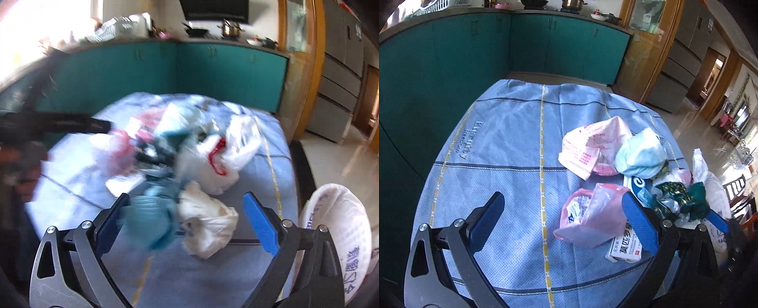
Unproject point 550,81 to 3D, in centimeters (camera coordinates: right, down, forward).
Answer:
(-12.6, -76.6, 144.1)

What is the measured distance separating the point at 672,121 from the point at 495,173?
2155mm

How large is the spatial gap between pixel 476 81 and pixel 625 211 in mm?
1104

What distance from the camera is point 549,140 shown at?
0.807 ft

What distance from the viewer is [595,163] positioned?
0.177 m

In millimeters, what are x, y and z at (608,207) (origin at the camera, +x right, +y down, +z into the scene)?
(41, 49, 118)

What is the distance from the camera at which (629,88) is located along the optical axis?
1264 mm

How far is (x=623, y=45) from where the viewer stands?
1185 millimetres

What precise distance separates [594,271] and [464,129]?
0.302 meters

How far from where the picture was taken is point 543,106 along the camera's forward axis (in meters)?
0.298

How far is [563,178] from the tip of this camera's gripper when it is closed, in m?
0.073

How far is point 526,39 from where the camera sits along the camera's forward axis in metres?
1.166

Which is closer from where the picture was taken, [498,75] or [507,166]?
[507,166]

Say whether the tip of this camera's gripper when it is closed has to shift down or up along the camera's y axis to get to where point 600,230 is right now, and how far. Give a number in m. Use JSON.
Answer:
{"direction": "down", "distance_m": 0.040}

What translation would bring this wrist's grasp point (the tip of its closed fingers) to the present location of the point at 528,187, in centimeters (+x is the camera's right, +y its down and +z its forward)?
(-4.5, 1.1, 5.6)

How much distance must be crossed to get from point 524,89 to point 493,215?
307mm

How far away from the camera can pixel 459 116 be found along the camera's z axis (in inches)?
27.31

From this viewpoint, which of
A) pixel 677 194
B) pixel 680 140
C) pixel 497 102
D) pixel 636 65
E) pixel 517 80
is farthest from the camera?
pixel 680 140

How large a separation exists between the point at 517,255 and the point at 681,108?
331.2 centimetres

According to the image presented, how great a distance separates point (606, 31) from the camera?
1.083 metres

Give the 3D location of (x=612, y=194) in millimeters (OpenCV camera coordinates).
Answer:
(45, 38, 122)

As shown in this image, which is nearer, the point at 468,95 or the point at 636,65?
the point at 468,95

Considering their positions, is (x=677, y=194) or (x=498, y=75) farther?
(x=498, y=75)

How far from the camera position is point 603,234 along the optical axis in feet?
0.409

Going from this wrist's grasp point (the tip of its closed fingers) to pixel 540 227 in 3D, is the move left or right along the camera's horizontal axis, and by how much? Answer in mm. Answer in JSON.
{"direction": "left", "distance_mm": 26}

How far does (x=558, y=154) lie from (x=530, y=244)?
14.0 centimetres

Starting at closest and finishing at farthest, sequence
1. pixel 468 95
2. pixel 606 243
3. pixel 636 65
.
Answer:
1. pixel 606 243
2. pixel 468 95
3. pixel 636 65
